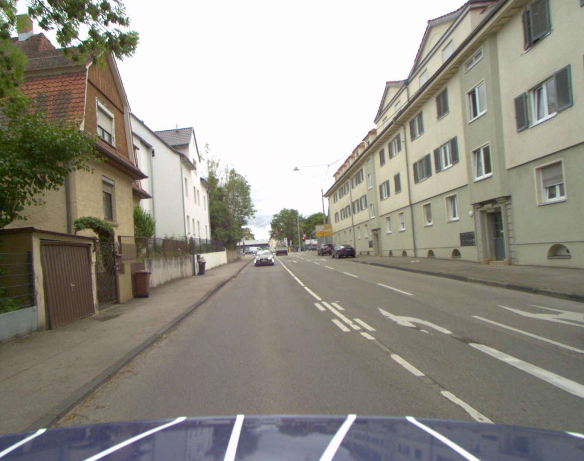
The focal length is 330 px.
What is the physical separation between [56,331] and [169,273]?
8471 millimetres

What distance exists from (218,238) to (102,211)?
25.3 meters

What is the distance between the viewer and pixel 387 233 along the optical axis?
3034 cm

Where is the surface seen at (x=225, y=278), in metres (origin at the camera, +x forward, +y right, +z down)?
(17.49, -3.71, 2.60)

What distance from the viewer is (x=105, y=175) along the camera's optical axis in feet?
38.6

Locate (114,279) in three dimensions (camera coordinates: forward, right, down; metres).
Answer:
(9.58, -5.61, 1.53)

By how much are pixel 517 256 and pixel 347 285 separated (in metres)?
7.47

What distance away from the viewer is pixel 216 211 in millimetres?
37253

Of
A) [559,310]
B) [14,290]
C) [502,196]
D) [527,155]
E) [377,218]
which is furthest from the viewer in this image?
[377,218]

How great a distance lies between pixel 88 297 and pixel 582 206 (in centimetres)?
1554

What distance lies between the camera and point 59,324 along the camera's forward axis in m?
6.42

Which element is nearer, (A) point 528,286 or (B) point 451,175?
(A) point 528,286

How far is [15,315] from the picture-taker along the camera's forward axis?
5.55m

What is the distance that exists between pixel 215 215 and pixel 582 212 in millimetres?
30739

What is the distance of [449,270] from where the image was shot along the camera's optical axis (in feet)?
52.3

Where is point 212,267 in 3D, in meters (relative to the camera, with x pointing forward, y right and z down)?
(26.12, -6.61, 3.05)

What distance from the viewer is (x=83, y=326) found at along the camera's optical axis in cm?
699

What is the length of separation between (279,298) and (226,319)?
3063 millimetres

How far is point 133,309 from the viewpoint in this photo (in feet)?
30.7

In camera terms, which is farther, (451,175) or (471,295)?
(451,175)

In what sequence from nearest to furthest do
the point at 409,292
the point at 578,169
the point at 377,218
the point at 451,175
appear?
the point at 409,292, the point at 578,169, the point at 451,175, the point at 377,218

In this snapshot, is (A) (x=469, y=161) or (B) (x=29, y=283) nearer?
(B) (x=29, y=283)

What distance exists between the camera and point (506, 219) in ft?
52.2
